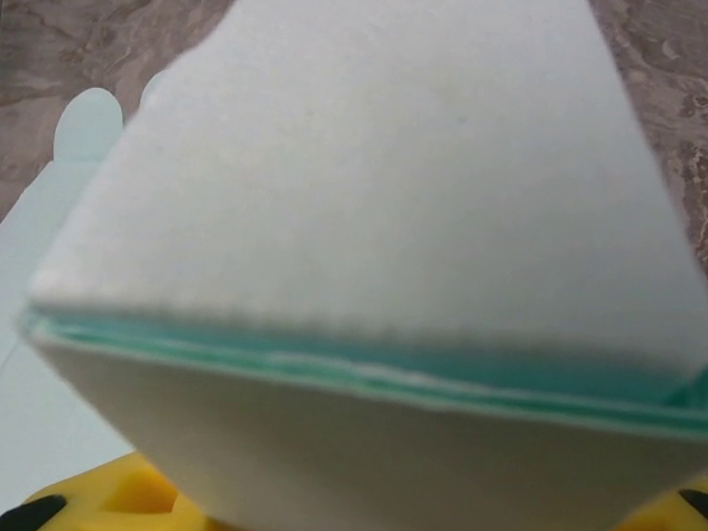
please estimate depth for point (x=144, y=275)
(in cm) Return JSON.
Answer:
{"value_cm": 4.0}
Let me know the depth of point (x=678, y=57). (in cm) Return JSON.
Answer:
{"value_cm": 47.6}
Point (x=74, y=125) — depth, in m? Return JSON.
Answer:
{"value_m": 0.349}
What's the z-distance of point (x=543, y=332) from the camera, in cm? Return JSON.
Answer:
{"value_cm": 3.7}
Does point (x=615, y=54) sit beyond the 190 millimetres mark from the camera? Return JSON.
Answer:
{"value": true}
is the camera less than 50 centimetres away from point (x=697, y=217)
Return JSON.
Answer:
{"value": true}
